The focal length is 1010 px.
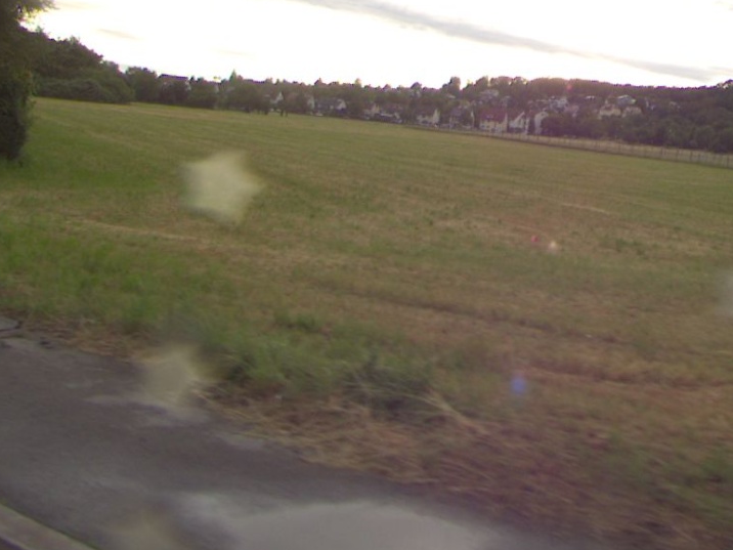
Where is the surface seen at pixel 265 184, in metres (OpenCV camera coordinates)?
(-2.72, -2.46, 29.15)

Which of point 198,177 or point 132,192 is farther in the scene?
point 198,177

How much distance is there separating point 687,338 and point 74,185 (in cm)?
1696

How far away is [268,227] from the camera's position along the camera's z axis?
57.5 feet

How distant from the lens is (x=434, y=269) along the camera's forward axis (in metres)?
11.4

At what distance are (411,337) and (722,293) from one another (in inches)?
223

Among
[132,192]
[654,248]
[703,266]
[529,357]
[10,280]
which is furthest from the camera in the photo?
[132,192]

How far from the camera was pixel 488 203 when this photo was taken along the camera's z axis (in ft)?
98.2

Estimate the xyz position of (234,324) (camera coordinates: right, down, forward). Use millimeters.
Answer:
(-893, 322, 7492)

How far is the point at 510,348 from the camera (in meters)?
7.48

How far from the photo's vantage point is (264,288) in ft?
30.8

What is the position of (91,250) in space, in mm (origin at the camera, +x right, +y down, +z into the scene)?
(-2596, -253, 10377)

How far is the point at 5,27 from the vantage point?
24.0m

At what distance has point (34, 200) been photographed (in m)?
18.0

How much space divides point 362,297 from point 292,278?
984 millimetres

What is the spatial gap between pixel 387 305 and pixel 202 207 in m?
11.1

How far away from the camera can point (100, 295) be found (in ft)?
25.9

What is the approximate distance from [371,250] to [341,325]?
7.07m

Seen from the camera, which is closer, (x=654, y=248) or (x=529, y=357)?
(x=529, y=357)

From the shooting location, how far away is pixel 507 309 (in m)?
8.93

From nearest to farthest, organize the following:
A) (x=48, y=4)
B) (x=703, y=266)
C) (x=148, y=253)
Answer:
(x=148, y=253)
(x=703, y=266)
(x=48, y=4)

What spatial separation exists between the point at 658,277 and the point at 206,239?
20.8 ft

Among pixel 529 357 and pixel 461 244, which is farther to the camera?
pixel 461 244
